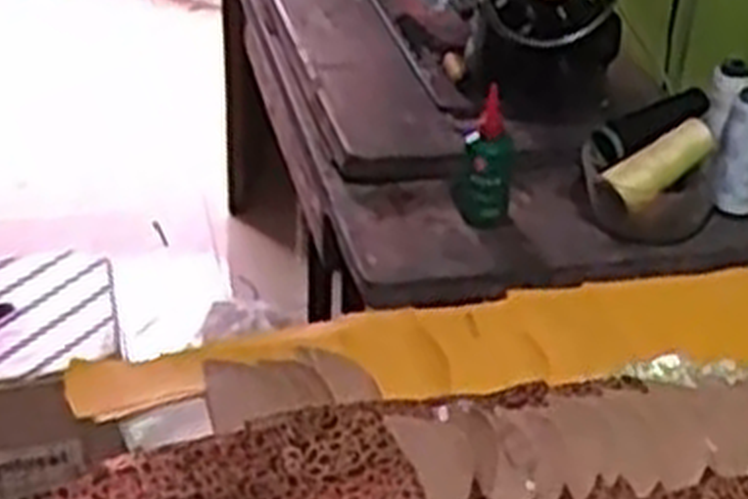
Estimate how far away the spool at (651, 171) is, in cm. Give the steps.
Edges: (618, 194), (706, 123)
Real span ≈ 9.7 cm
Span in the image = √((706 - 618)² + (194 - 123)²) = 113 px
Focal length ≈ 1360 px
Distance = focal length × real span / span in the image = 1360 × 9.7 / 113 = 116.7 cm
